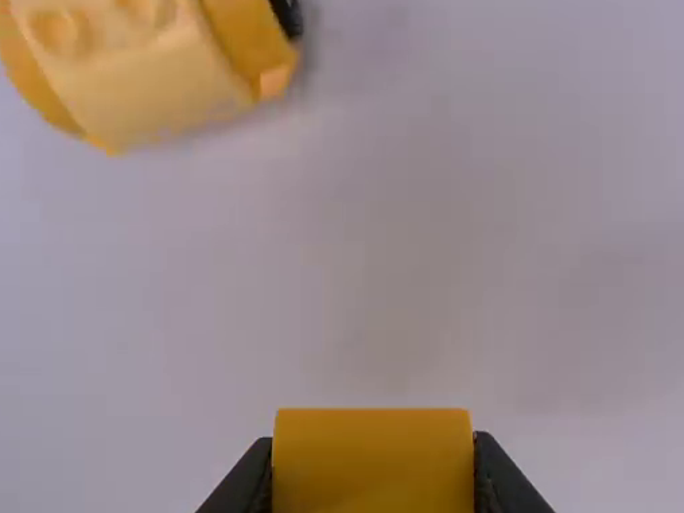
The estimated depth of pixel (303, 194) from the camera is 14.8cm.
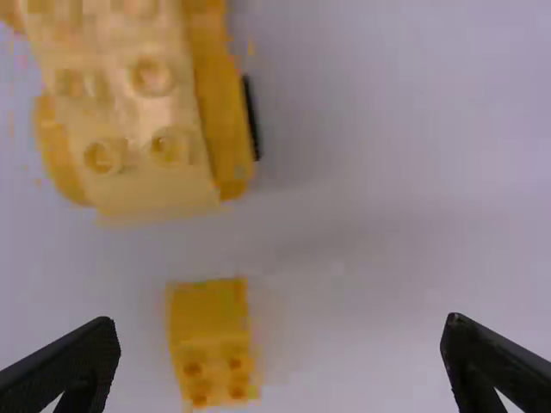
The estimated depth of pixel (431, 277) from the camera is 14.2cm.
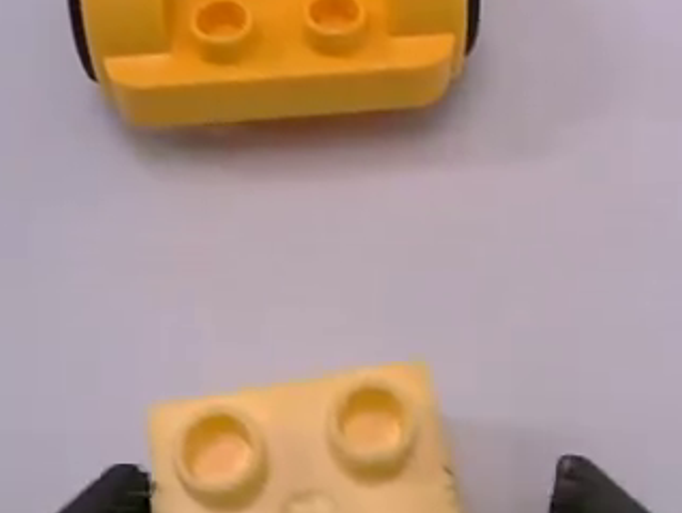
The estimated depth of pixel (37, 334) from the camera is 11.9cm.
